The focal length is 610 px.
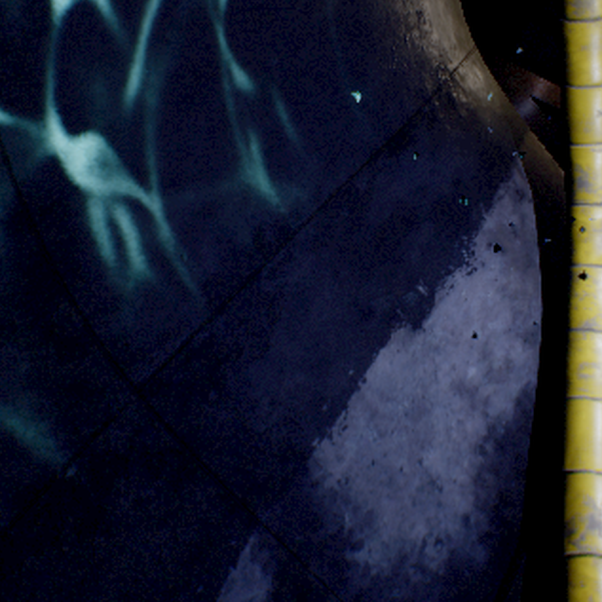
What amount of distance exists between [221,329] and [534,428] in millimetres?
2412

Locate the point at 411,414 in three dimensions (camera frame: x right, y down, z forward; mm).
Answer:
(728, 705, 4008)

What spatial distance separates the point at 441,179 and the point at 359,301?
3.73 feet

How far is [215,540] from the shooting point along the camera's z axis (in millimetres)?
3344

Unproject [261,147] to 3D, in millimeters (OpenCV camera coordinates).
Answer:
(-225, -919, 3557)

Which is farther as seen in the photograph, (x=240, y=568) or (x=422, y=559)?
(x=422, y=559)

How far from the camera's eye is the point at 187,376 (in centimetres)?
341

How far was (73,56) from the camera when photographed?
257cm

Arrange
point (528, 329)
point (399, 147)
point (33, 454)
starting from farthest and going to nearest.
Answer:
point (528, 329), point (399, 147), point (33, 454)

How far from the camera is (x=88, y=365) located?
310 cm

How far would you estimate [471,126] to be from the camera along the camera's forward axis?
14.9ft

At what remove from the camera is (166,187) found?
10.5 ft

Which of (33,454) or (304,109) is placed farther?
(304,109)

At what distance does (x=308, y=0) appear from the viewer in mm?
3420

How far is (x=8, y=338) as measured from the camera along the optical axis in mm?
2808

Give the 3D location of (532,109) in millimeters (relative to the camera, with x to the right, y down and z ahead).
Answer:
(2973, -2455, 7183)

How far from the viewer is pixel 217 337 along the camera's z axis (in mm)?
3501

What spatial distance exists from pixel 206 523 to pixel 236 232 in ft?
4.87

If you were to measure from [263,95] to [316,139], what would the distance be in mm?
482

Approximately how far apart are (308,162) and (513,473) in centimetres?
254

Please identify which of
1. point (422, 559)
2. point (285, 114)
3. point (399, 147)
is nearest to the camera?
point (285, 114)

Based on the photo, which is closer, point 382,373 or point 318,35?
point 318,35

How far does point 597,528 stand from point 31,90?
3721mm
